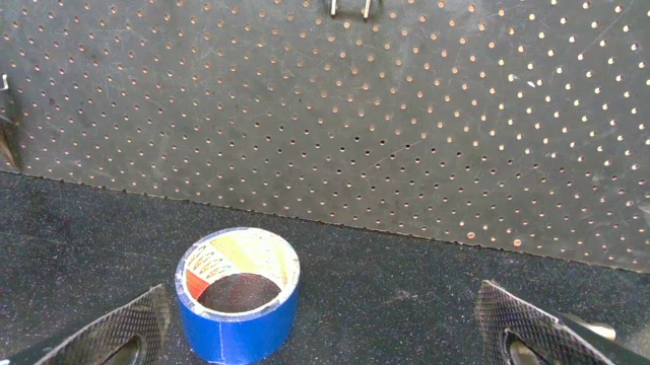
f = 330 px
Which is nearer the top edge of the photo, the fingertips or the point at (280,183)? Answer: The point at (280,183) is nearer the top of the photo than the fingertips.
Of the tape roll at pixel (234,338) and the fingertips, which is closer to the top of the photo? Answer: The fingertips are closer to the top edge than the tape roll at pixel (234,338).
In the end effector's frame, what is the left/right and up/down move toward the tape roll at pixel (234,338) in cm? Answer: That's 5.9 centimetres left and 11.2 centimetres down.
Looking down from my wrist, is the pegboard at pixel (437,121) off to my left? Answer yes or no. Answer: no
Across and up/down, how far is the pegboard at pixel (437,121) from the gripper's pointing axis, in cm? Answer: It's 10.5 centimetres right and 2.3 centimetres down.
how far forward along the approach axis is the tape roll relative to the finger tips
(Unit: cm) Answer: 6.6 centimetres in the pointing direction.
